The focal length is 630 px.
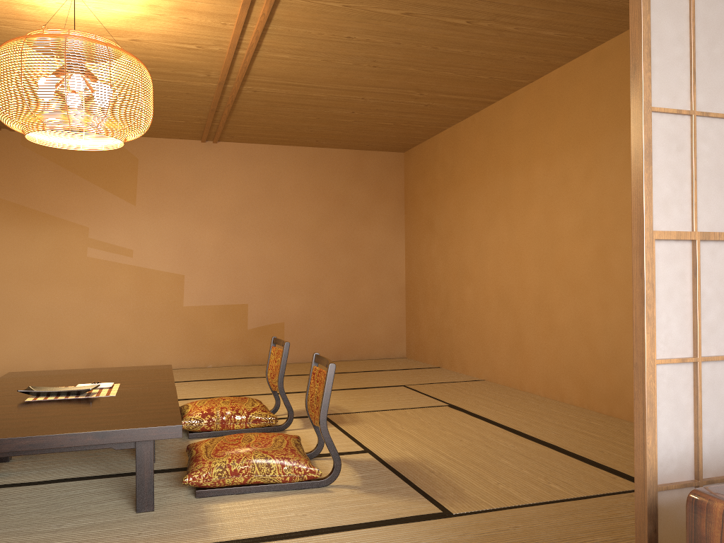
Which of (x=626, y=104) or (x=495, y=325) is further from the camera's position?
(x=495, y=325)

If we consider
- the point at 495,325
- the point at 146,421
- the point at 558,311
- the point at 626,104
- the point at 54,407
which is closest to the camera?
the point at 146,421

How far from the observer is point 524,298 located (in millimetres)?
5151

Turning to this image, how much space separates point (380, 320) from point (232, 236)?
201 cm

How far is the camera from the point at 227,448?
9.24ft

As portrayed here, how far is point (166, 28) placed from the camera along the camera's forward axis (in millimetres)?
3907

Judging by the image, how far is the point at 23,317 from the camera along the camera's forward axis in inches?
250

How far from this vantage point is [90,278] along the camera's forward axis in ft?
21.5

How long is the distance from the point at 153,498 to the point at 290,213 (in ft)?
16.4

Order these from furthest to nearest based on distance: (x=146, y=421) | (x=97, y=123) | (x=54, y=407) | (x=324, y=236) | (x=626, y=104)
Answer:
(x=324, y=236), (x=626, y=104), (x=97, y=123), (x=54, y=407), (x=146, y=421)

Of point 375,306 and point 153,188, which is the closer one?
point 153,188

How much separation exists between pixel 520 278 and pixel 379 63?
6.78 ft

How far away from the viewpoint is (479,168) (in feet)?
19.3

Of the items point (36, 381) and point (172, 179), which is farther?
point (172, 179)

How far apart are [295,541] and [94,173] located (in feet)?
18.0

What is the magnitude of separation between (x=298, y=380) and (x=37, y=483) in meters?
3.14

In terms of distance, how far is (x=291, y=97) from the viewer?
5373 mm

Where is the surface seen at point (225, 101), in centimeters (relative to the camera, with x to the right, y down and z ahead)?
(-118, -159, 545)

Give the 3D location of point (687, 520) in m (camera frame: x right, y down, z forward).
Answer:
(0.57, 0.41, 1.09)

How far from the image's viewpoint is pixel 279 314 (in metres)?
7.16

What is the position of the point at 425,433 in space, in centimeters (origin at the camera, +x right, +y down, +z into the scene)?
(38, 89, 375)

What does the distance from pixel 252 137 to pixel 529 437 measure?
4.55m

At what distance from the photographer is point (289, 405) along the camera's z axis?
12.6ft
